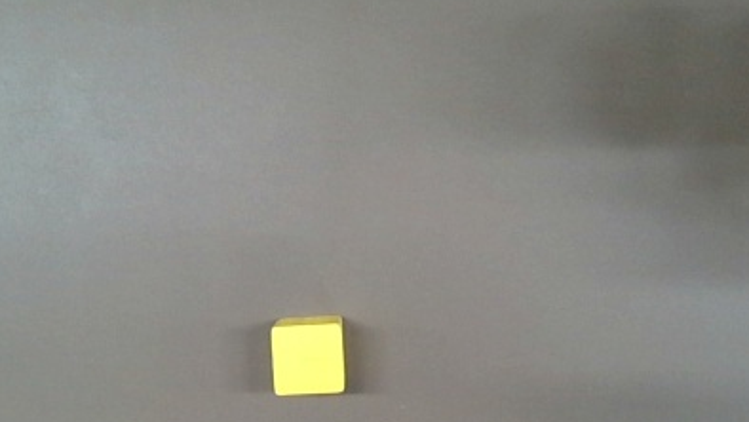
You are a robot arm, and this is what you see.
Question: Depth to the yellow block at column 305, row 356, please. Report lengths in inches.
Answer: Roughly 20.4 inches

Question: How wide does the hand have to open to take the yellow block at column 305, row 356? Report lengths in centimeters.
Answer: Roughly 5.4 centimeters

